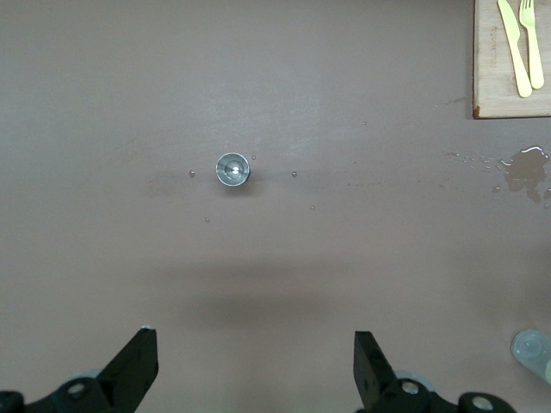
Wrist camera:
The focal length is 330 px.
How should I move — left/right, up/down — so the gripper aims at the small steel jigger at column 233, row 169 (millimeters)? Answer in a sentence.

The move is 59 millimetres to the left and 93 millimetres up.

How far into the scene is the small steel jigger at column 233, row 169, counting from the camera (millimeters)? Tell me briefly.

Depth: 514 millimetres.

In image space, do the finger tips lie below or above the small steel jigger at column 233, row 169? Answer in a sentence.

The finger tips appear below the small steel jigger at column 233, row 169 in the image.

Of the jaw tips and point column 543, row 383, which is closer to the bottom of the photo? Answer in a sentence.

Point column 543, row 383 is closer to the bottom edge than the jaw tips.

